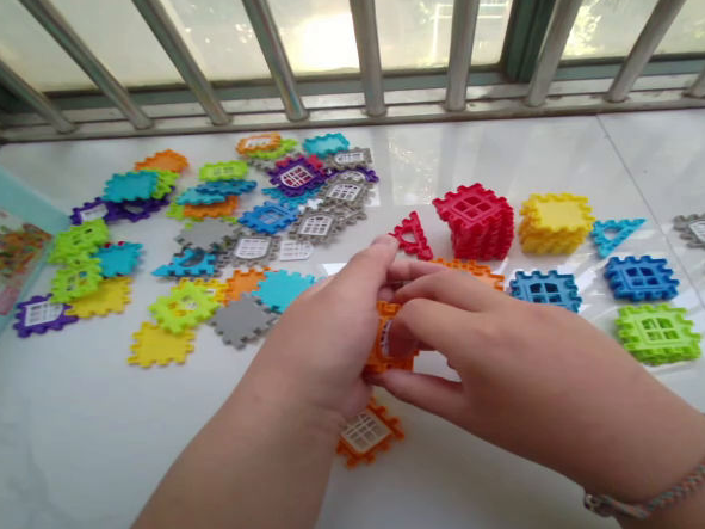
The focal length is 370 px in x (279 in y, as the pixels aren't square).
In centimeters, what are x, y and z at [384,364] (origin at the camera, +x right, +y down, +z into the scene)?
(2.0, 7.6, 20.5)

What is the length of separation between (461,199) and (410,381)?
20.5 cm

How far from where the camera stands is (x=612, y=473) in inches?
4.59

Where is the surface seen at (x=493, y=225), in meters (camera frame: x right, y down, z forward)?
(0.116, -0.041, 0.293)

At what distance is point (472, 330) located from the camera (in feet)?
0.49

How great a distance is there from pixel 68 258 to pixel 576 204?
488 millimetres

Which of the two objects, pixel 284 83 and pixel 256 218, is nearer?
pixel 256 218

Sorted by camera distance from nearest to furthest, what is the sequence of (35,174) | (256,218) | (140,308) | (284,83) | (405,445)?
(405,445)
(140,308)
(256,218)
(284,83)
(35,174)

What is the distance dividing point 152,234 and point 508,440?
41.9 centimetres

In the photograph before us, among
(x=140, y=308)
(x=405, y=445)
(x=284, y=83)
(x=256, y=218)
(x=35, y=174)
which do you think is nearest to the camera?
(x=405, y=445)

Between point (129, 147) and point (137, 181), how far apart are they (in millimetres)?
141

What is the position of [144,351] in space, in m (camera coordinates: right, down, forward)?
(-0.174, 0.100, 0.331)

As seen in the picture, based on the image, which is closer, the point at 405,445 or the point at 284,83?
the point at 405,445

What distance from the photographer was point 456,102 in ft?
1.54

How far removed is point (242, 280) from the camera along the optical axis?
361 millimetres

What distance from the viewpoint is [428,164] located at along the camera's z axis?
7.91 meters

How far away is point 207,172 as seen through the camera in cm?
46.2

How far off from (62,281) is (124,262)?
2.49 inches

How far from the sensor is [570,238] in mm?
315

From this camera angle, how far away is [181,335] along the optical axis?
0.33m

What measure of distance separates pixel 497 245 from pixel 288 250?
20.0cm

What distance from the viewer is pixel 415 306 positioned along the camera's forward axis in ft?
0.61
